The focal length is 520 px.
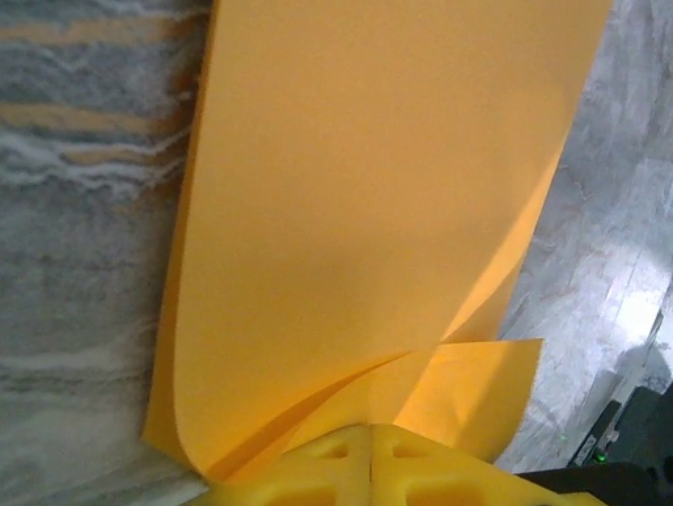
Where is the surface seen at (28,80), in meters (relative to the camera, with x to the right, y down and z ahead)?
(-0.022, -0.012, 0.038)

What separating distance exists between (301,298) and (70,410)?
1.20 inches

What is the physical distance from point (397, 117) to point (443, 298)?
0.04 metres

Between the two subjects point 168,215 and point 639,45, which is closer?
point 168,215

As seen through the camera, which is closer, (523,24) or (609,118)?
(523,24)

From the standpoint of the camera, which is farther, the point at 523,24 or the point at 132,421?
the point at 523,24

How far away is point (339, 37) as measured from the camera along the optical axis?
0.194 ft

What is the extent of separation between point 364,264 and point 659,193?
0.26 meters

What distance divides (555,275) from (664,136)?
11.9 cm

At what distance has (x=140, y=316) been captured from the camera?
5.1 cm

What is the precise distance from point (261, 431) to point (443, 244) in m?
0.05

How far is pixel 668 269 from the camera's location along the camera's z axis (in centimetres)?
45.6

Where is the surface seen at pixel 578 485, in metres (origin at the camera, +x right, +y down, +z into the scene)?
(0.053, 0.051, 0.110)

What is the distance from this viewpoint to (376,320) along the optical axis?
86 mm

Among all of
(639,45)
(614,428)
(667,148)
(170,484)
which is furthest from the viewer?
(614,428)

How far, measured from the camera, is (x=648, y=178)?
9.22 inches

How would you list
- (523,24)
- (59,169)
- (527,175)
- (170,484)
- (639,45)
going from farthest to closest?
(639,45), (527,175), (523,24), (170,484), (59,169)

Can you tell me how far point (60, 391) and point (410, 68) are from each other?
0.06 meters

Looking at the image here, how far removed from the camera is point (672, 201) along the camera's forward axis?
0.33 meters

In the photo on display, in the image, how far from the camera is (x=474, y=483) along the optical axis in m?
0.07

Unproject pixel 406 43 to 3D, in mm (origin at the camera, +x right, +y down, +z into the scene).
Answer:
(9, -28, 69)

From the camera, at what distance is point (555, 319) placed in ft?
0.61

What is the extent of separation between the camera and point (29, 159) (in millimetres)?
39
